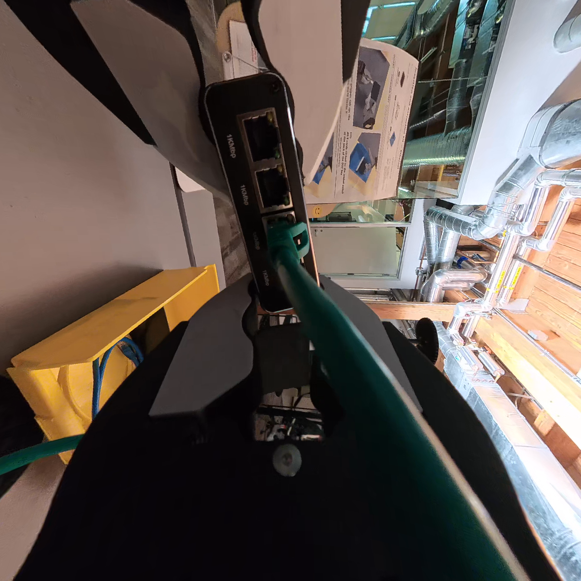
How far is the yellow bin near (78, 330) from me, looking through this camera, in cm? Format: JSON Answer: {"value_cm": 28.1}
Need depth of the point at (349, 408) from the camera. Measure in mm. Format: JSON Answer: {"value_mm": 49}
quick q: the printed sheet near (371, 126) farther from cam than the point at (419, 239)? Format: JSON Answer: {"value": false}
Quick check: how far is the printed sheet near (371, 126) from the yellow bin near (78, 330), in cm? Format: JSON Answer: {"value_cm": 61.6}
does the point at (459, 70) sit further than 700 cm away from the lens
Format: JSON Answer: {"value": false}
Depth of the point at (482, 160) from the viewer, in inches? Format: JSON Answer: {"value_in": 91.4}
